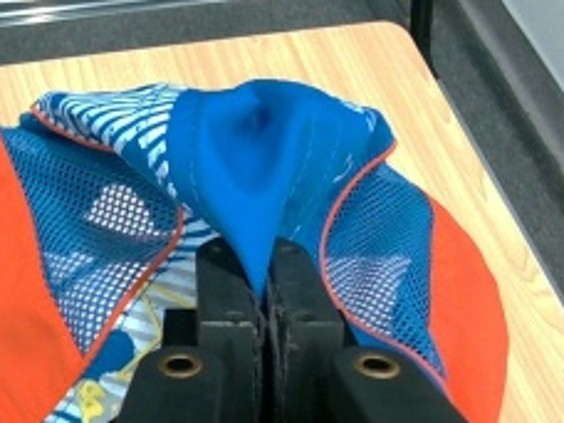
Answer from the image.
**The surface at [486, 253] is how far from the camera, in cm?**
Approximately 49.8cm.

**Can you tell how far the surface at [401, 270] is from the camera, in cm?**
Approximately 14.2cm.

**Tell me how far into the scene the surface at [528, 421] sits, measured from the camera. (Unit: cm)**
Approximately 43.6cm.

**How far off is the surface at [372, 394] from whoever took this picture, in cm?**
Approximately 6.6cm.

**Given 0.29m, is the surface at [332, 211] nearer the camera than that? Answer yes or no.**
Yes.

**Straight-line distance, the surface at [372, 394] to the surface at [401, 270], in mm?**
Approximately 79mm.

